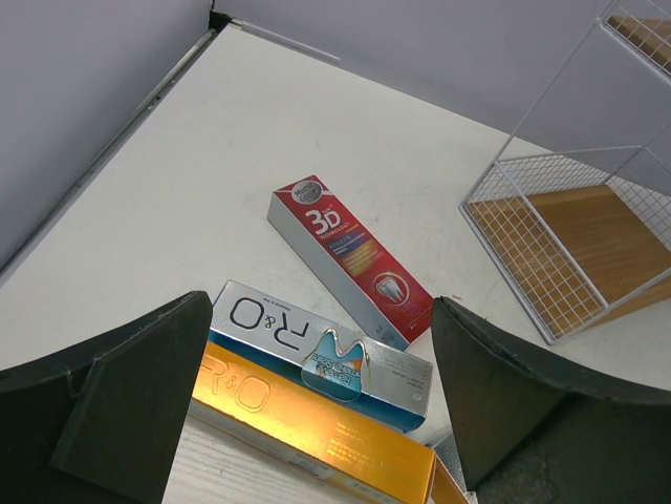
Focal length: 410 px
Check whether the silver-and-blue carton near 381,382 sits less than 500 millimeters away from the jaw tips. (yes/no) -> yes
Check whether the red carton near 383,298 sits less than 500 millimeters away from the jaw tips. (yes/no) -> yes
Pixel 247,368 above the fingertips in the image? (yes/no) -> no
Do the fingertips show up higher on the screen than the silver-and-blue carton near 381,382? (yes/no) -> yes
